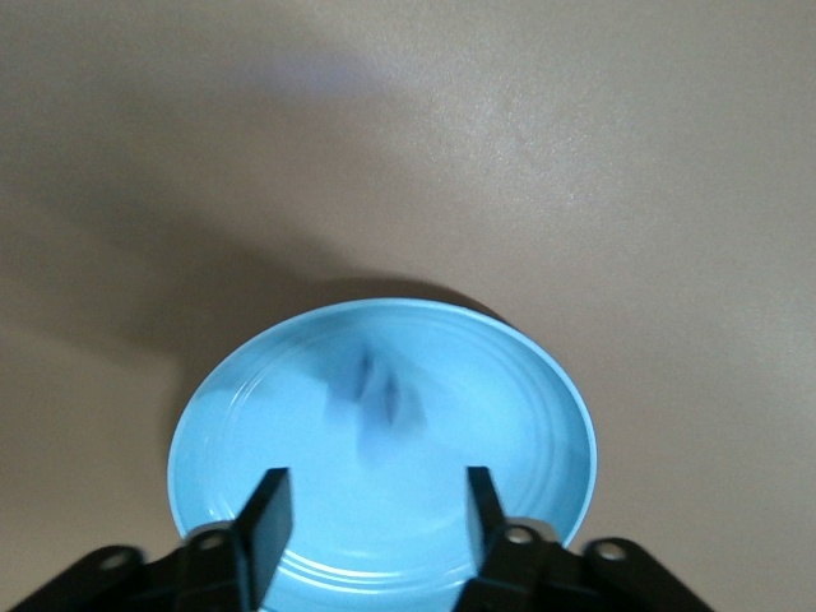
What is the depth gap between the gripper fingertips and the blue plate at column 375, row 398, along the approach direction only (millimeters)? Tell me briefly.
About 64 mm, forward only.
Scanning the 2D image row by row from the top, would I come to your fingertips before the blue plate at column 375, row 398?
No.
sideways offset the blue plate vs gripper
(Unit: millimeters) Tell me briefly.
About 5 mm to the left.
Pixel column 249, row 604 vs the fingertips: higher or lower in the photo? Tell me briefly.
Pixel column 249, row 604 is lower in the photo.
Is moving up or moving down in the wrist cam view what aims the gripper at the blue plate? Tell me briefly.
Direction: up.
